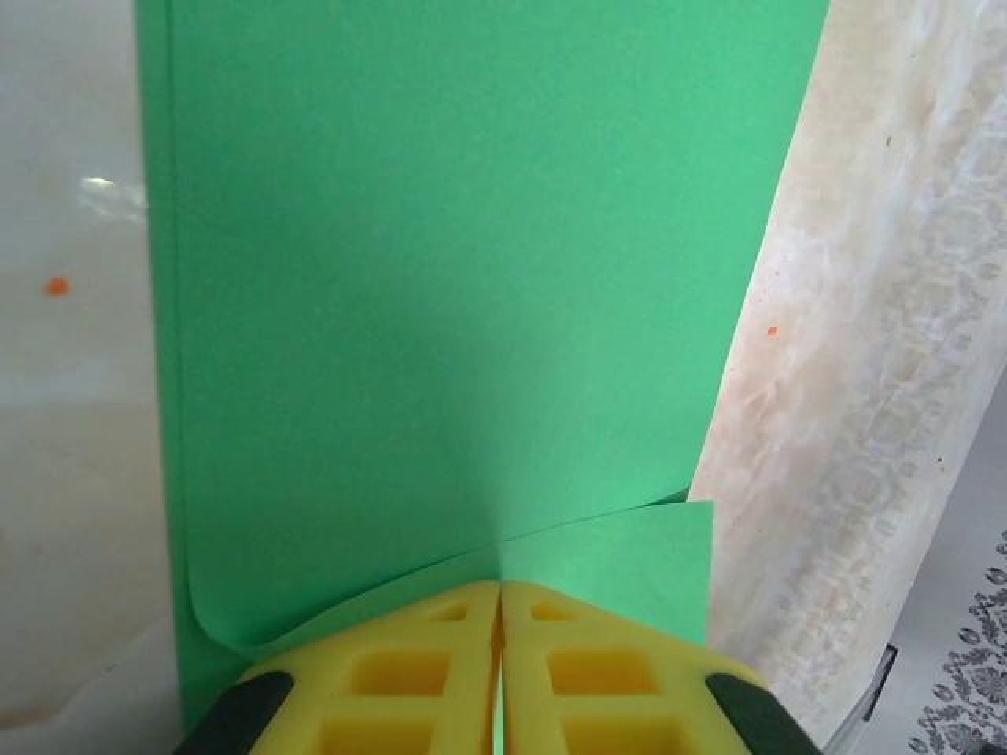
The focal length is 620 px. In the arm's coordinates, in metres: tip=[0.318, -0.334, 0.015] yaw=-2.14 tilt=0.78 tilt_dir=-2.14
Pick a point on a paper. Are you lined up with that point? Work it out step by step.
Paper: at (474, 283)
Going straight down, the gripper lands at: (494, 605)
Gap right in the image ≈ -0.003 m
Gap up in the image ≈ 0.051 m
Image right, in the arm's axes = (cos(yaw), sin(yaw)) = (cos(-2.14), sin(-2.14)) = (-0.539, -0.842)
Image up, in the arm's axes = (-sin(yaw), cos(yaw)) = (0.842, -0.539)
Move = gap right × image right + gap up × image up = -0.003 × (-0.539, -0.842) + 0.051 × (0.842, -0.539) = (0.045, -0.025) m
Target = tip + move = (0.318, -0.334) + (0.045, -0.025) = (0.363, -0.359) m
Length of the move = √(0.045² + (-0.025)²) = 0.051 m
Lined up (within 0.02 m)? 0.051 ≥ 0.02, so no
